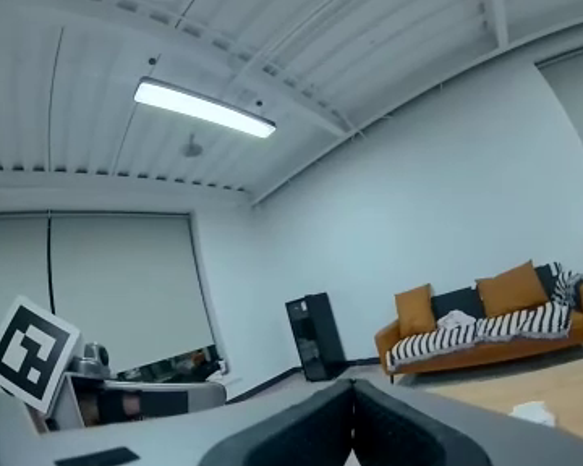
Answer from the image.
For this image, determine the depth of pixel (318, 364). In m, please.
That's 2.55 m.
For this image, determine the depth of pixel (404, 347). In m, please.
I'd say 1.68 m.
what depth is pixel (499, 233) at
In m, please.
The depth is 1.63 m.
